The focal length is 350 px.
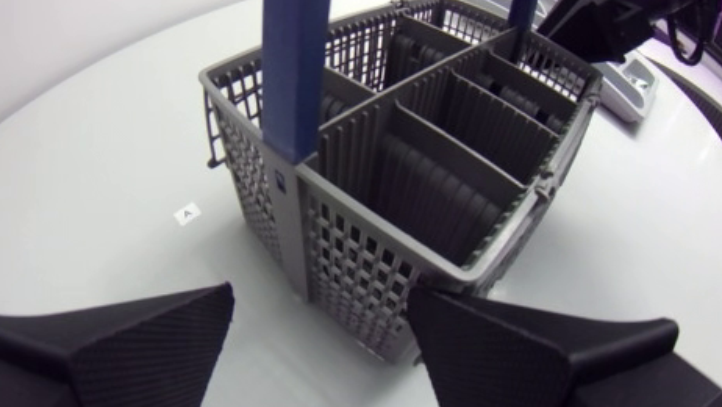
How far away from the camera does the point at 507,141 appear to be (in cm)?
17.4

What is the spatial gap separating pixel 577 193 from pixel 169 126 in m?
0.392

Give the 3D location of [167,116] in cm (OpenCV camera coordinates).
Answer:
(-19.0, -8.8, 30.8)

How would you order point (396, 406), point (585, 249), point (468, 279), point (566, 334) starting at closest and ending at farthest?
point (566, 334) → point (468, 279) → point (396, 406) → point (585, 249)

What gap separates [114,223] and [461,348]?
0.852 ft

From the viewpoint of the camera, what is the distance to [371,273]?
0.406 feet

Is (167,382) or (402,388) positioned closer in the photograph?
(167,382)

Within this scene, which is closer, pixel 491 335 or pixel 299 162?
pixel 491 335

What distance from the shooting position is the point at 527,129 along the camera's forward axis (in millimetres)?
162

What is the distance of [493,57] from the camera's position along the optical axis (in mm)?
191

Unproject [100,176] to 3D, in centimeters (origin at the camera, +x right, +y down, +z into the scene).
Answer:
(-22.9, -2.5, 25.2)

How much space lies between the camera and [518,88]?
0.191m

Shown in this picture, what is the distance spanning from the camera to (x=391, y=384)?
17.9 cm

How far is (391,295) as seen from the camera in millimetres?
121

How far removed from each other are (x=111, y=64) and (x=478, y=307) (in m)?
0.529

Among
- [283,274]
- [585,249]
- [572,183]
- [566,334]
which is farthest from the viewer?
[572,183]

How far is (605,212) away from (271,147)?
310 mm

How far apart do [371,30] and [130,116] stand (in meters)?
0.264

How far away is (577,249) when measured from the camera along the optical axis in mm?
249

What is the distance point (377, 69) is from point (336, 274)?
0.158 meters

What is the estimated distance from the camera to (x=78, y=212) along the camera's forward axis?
0.226 metres

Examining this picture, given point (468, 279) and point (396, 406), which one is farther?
point (396, 406)

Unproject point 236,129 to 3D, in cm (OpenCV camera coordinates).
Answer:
(-5.0, -3.0, 13.5)
